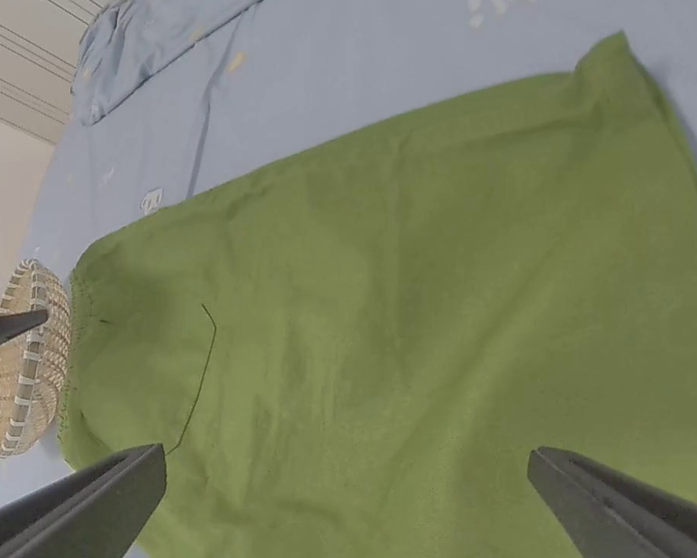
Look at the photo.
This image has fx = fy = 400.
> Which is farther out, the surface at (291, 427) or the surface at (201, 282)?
the surface at (201, 282)
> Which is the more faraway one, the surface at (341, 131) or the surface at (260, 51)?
the surface at (260, 51)
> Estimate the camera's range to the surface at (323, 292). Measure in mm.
217 mm
